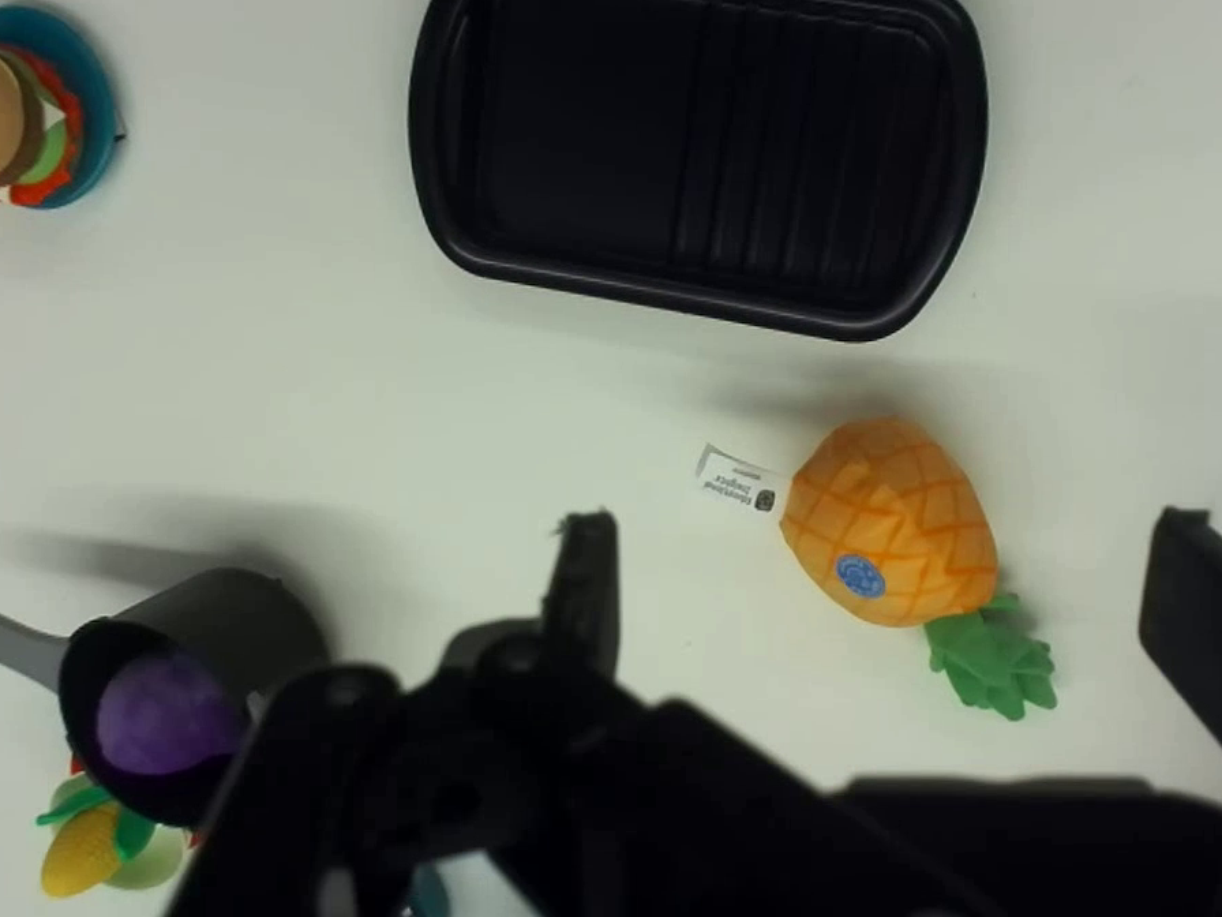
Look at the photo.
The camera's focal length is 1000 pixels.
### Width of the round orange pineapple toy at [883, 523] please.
0.077m

